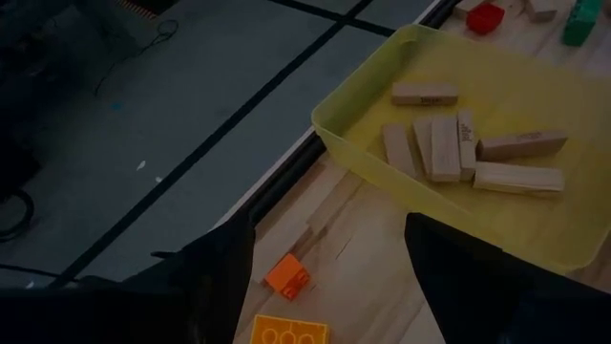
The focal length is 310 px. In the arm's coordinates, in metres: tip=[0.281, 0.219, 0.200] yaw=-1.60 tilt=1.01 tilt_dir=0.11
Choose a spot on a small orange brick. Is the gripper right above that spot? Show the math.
Small orange brick: pixel (287, 275)
Going straight down, the gripper lands at: (368, 332)
Offset right in the image ≈ -0.064 m
Offset up in the image ≈ 0.044 m
Image right, in the arm's axes = (cos(yaw), sin(yaw)) = (cos(-1.60), sin(-1.60)) = (-0.029, -1.000)
Image up, in the arm's axes = (-sin(yaw), cos(yaw)) = (1.000, -0.029)
Move = offset right · image right + offset up · image up = -0.064 · (-0.029, -1.000) + 0.044 · (1.000, -0.029) = (0.046, 0.063) m
Target = tip + move = (0.281, 0.219) + (0.046, 0.063) = (0.327, 0.282) m
Length of the move = √(0.046² + 0.063²) = 0.078 m
Lined up (within 0.02 m)? 0.078 ≥ 0.02, so no
